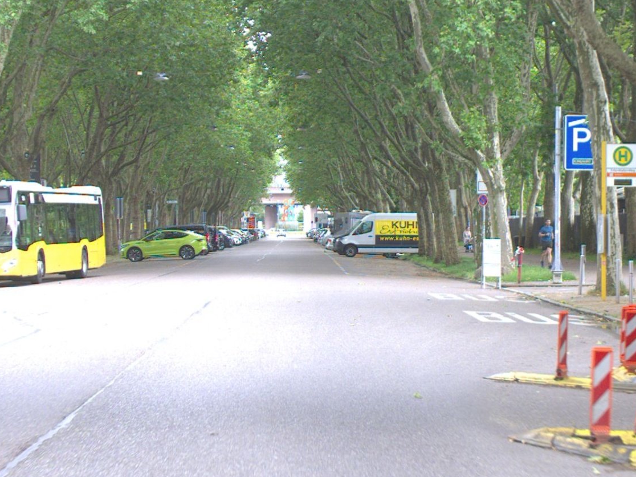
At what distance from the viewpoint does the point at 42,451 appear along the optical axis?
43.8 ft

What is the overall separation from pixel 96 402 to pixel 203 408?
3.39 ft

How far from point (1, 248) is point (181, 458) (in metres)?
44.1

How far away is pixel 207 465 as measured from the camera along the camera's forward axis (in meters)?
12.6

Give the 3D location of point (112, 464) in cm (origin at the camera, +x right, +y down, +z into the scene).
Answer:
(-132, 144, 1253)

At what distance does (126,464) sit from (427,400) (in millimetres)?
5382

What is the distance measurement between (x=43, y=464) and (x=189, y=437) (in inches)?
68.2

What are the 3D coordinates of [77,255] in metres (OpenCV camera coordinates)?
(-7.53, 0.51, 61.09)

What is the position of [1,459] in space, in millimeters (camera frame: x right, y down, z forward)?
(-2095, 1454, 12889)

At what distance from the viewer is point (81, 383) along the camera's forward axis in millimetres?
18846

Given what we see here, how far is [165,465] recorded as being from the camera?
40.8ft

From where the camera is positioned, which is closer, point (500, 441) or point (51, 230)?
point (500, 441)

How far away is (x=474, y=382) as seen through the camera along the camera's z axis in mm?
19435

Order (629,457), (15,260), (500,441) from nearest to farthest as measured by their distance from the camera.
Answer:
(629,457)
(500,441)
(15,260)

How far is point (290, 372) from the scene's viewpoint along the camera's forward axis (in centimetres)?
2044

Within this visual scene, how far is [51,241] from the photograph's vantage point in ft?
190

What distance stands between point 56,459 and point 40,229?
149 ft

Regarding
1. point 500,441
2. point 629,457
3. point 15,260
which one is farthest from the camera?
point 15,260

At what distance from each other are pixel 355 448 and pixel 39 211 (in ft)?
144

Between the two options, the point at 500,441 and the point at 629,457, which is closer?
the point at 629,457

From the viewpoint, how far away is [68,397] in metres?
17.4

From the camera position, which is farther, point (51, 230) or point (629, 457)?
point (51, 230)

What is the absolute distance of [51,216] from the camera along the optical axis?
191ft
